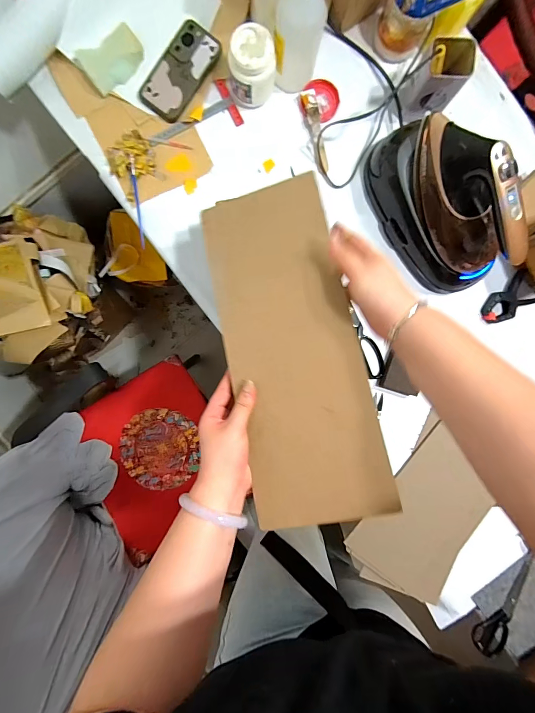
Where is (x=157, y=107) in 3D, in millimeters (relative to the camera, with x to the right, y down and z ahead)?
(-195, -442, 604)

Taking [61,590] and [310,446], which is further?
[61,590]

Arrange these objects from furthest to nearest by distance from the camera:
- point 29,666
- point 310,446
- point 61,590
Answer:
point 61,590, point 29,666, point 310,446

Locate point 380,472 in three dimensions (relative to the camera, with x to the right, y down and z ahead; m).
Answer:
(0.130, 0.134, 0.395)

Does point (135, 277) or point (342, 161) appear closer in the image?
point (342, 161)

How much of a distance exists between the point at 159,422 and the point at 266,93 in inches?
30.71

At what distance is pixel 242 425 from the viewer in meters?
0.415

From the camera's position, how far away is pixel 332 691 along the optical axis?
0.210m

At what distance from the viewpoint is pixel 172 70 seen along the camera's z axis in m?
0.596

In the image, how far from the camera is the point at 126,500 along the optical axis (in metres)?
0.927

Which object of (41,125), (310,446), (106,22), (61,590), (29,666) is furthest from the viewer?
(41,125)

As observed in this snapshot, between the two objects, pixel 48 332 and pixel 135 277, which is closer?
pixel 48 332

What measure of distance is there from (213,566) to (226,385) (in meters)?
0.208

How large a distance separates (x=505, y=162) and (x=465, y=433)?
14.54 inches

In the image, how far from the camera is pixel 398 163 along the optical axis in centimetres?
55.3

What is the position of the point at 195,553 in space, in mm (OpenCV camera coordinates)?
(-77, 212, 365)

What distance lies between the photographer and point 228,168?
0.626 m

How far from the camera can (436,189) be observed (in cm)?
53.6

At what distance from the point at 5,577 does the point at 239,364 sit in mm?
675

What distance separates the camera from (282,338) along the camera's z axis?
17.34 inches

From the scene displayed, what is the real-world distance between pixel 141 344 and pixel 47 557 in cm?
78.1

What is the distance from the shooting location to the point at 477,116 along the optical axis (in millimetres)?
629

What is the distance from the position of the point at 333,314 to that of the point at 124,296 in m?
1.106
